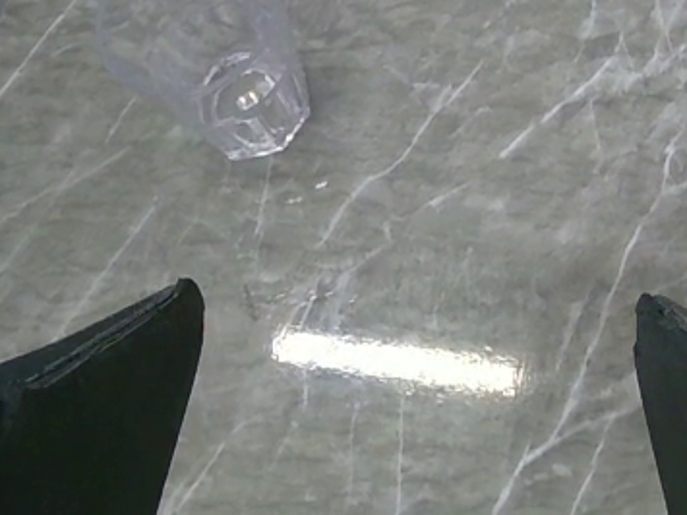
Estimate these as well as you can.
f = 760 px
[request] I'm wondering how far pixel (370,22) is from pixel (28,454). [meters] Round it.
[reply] About 0.36 meters apart.
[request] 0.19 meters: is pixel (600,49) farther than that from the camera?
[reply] yep
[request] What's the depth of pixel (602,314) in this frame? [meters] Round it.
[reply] That's 0.35 meters.
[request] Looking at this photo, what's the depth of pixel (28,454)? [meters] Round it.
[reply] Estimated at 0.10 meters.
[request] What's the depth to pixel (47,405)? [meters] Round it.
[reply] About 0.10 meters from the camera.
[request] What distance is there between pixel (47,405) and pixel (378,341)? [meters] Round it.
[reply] About 0.28 meters apart.
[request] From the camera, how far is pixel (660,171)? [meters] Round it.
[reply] That's 0.36 meters.
